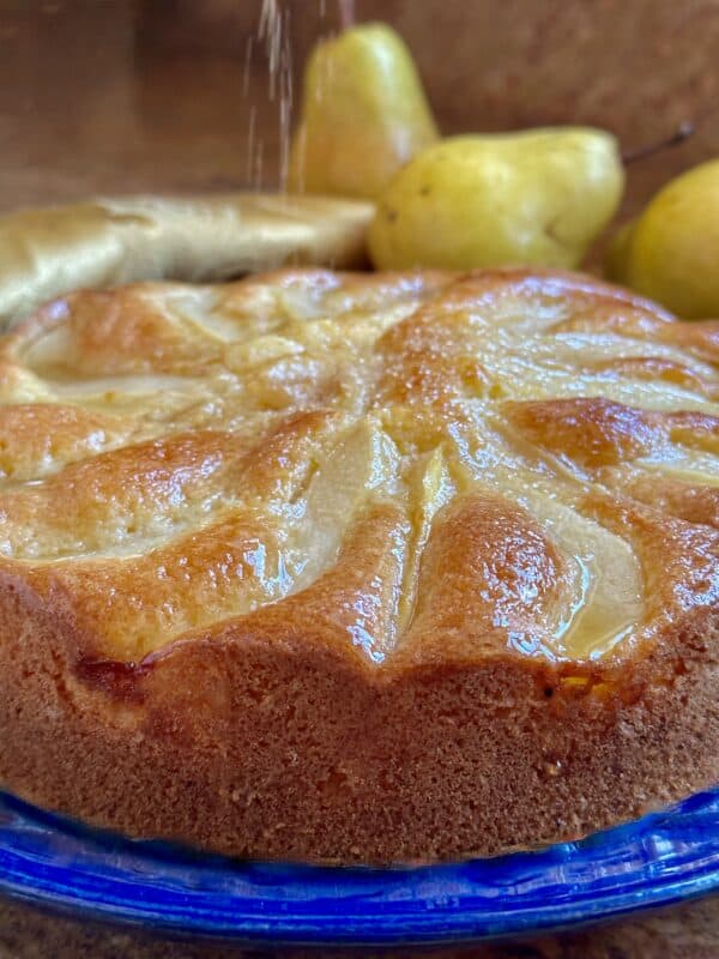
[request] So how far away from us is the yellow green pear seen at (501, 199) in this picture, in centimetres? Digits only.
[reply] 50.3
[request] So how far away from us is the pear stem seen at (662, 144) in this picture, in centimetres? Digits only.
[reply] 54.2
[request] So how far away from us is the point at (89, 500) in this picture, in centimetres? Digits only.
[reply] 35.8
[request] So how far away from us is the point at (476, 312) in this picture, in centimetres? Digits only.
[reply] 42.1
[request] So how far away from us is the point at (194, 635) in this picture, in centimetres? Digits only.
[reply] 32.8
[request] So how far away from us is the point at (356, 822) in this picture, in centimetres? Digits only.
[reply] 32.7
